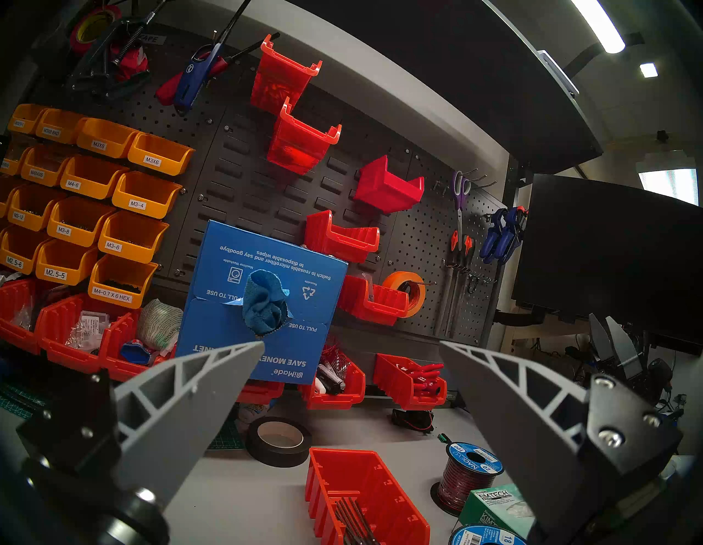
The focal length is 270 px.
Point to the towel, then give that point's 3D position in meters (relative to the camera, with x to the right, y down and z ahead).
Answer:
[264,304], at (-0.099, 0.036, 0.303)

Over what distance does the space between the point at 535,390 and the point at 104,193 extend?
554mm

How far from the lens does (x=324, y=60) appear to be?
69.3 cm

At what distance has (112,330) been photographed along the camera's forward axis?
0.31 metres

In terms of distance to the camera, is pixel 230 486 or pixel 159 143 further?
pixel 159 143

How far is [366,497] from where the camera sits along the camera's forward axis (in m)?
0.34

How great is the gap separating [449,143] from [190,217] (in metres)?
0.87

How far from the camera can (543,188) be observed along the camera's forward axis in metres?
0.66

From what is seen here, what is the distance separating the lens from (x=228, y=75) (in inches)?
19.43

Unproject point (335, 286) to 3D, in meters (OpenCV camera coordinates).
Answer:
(-0.019, 0.018, 0.363)

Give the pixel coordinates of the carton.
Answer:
[274,251]

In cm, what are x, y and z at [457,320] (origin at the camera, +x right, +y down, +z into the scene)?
(31.8, 14.1, 78.0)

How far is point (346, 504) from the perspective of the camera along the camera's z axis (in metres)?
0.33

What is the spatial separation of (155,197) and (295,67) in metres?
0.34

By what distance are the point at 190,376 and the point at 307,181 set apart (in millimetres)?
563

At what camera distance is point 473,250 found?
31.27 inches

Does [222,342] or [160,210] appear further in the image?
[160,210]

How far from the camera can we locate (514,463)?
0.06m

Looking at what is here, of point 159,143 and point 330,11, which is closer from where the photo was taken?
point 159,143
